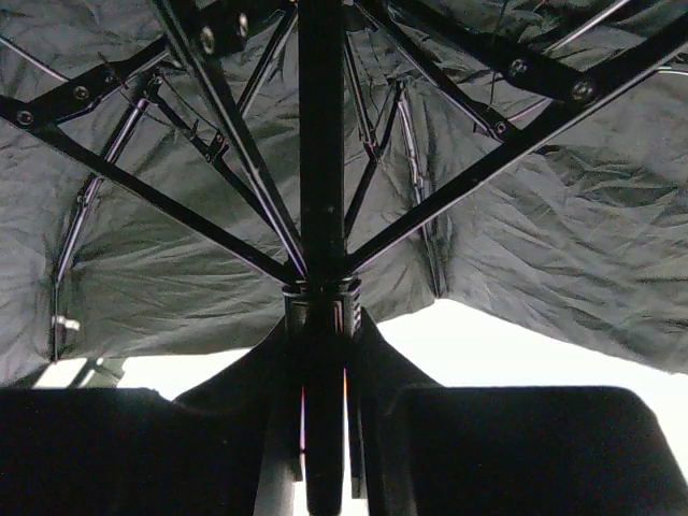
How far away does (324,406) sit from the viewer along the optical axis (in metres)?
0.113

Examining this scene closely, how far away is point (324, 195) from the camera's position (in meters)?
0.119

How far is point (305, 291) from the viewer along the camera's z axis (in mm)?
120

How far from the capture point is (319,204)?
0.390ft
